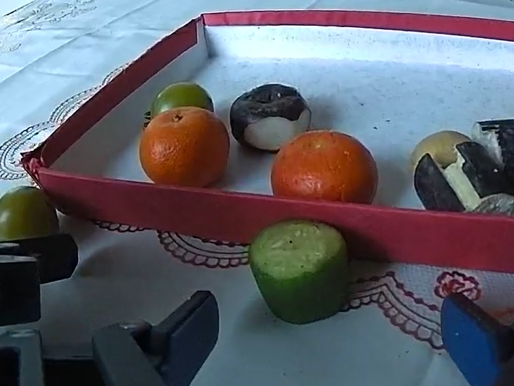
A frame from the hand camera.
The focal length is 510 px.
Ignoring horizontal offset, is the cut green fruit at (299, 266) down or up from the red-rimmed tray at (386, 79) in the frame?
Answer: down
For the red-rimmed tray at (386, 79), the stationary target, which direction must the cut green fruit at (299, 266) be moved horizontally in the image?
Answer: right
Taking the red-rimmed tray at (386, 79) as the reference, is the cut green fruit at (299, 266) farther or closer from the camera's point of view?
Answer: closer
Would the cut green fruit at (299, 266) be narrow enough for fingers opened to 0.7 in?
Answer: no
